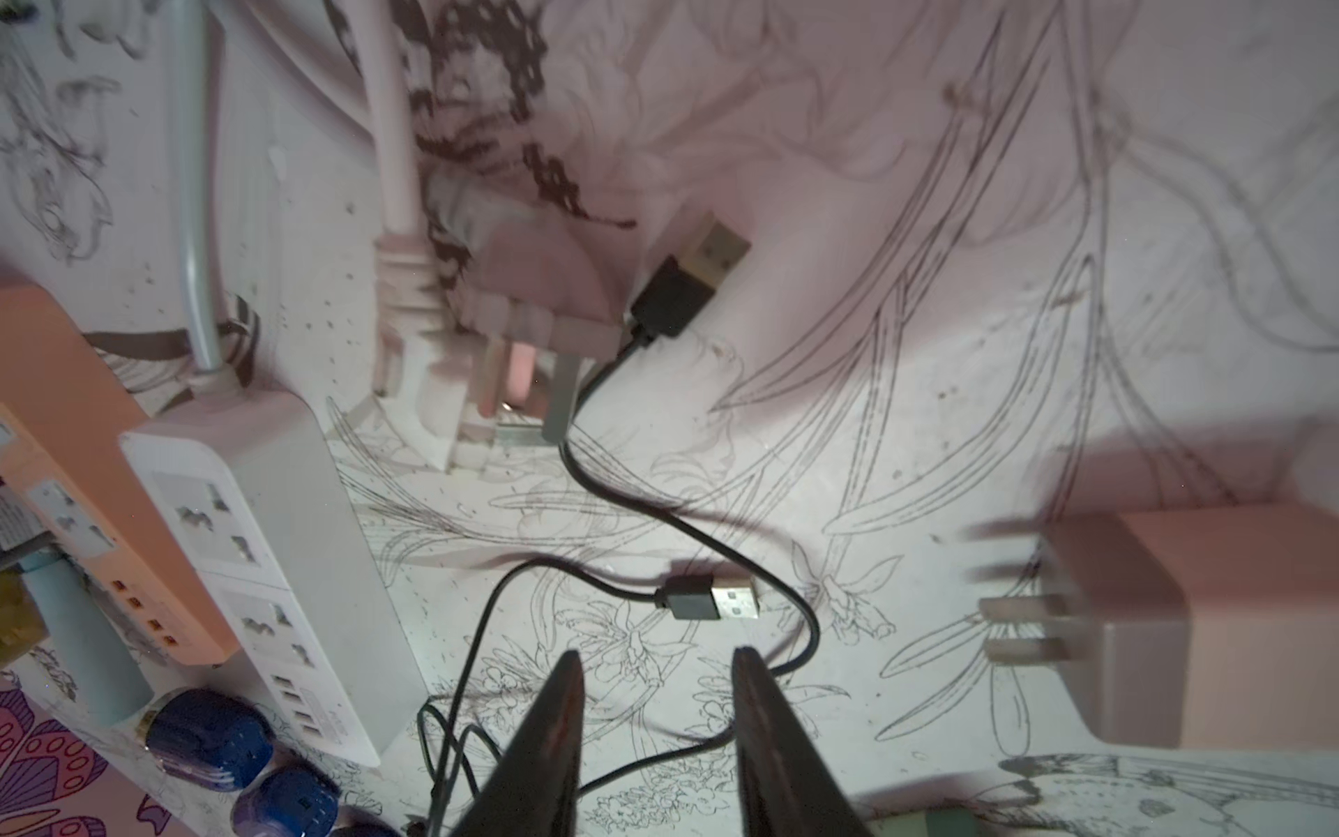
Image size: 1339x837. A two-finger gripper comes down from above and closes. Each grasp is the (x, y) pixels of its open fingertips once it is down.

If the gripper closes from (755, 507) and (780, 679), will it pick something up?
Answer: Yes

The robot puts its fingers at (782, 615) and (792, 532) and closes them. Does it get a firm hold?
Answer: No

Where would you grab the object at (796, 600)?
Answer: [[749, 598], [829, 550]]

